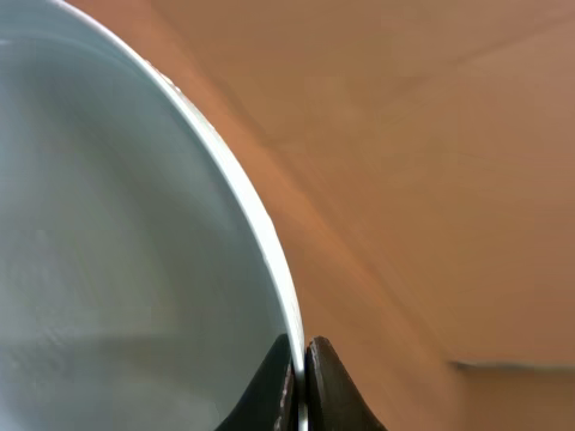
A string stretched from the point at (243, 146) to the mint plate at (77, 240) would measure 0.34 m.
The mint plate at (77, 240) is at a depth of 0.13 m.
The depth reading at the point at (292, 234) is 0.49 m.
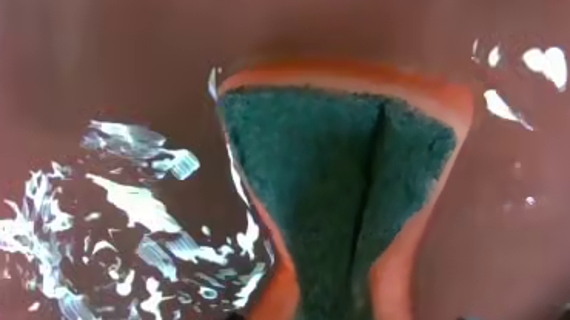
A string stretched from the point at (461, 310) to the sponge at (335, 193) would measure 0.06 m.
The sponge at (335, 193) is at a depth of 0.09 m.
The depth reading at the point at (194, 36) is 0.12 m.
